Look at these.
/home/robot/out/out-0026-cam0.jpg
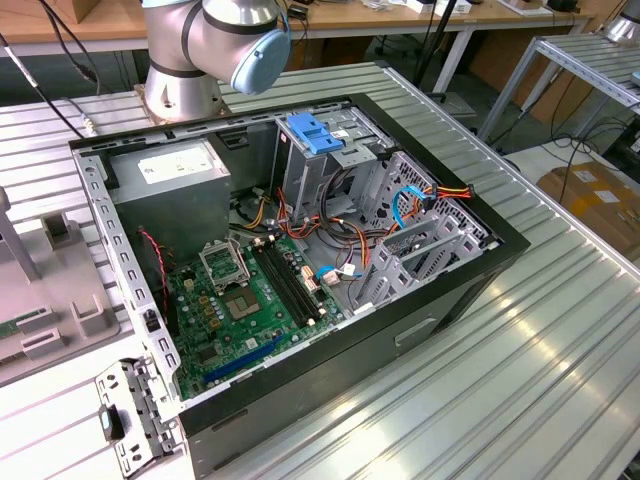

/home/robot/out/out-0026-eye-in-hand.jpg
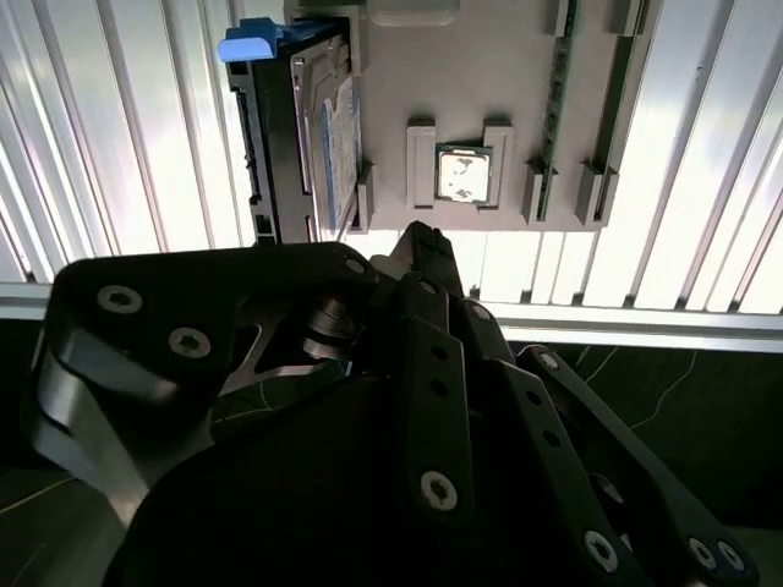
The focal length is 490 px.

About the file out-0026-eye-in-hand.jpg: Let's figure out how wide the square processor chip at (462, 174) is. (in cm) Around 3.5cm
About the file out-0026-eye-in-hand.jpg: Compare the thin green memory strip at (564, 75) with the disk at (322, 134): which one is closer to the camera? The disk
